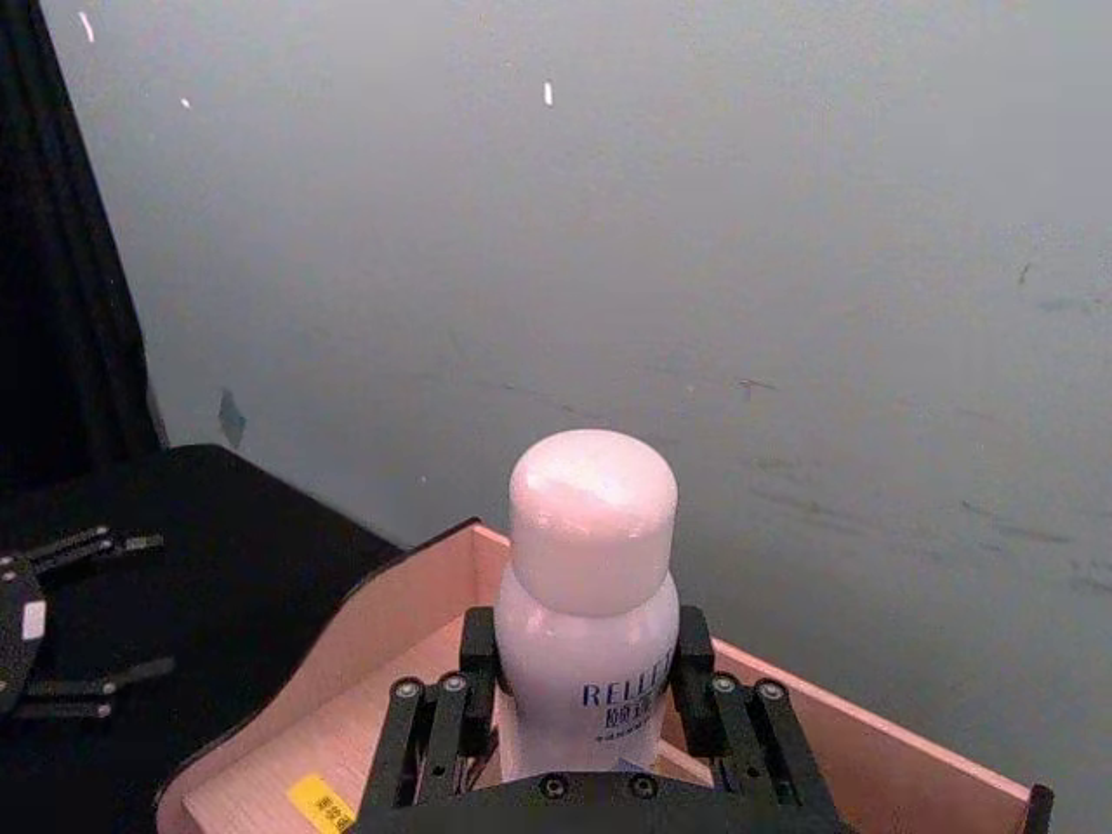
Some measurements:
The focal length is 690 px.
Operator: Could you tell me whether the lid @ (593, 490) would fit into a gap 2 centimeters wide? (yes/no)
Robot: no
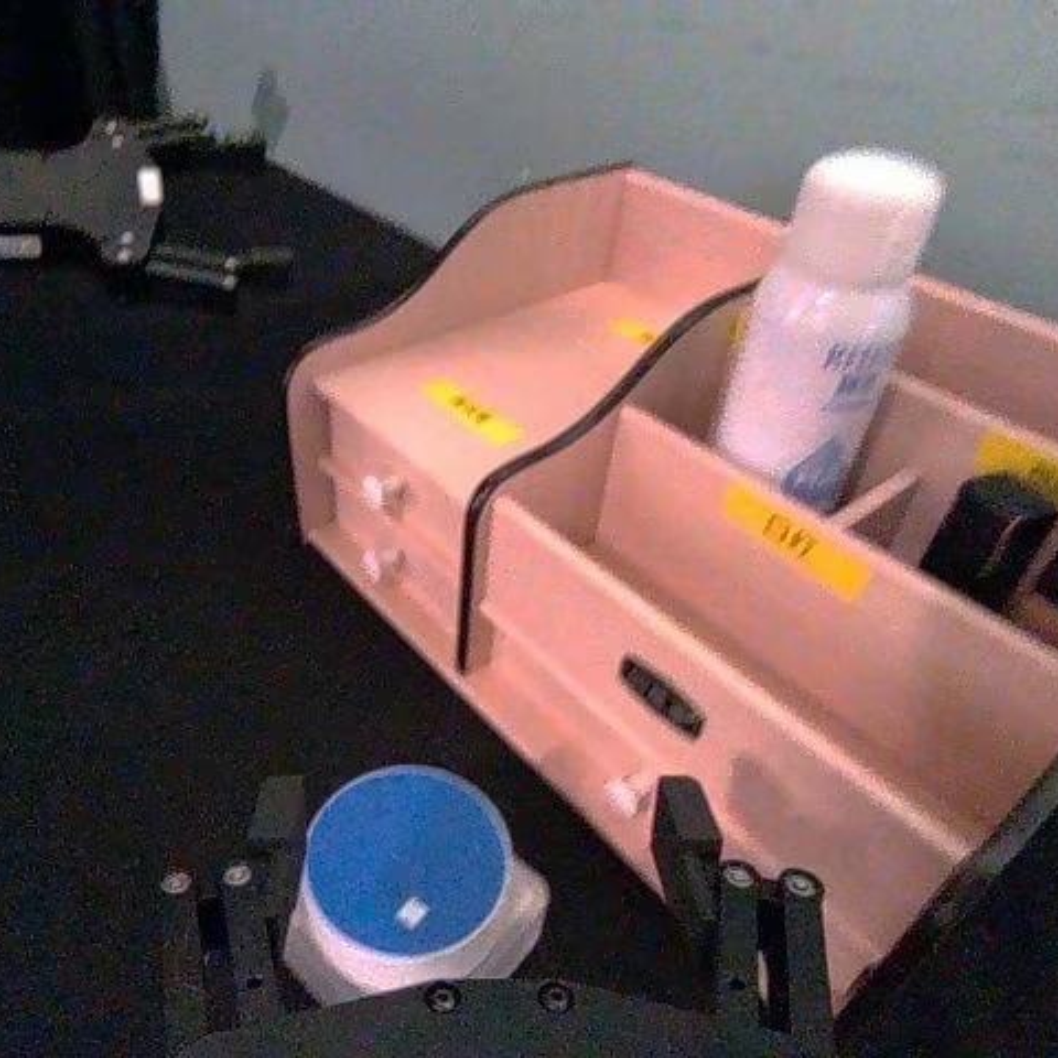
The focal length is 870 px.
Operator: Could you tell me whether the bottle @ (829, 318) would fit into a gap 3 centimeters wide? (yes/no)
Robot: no
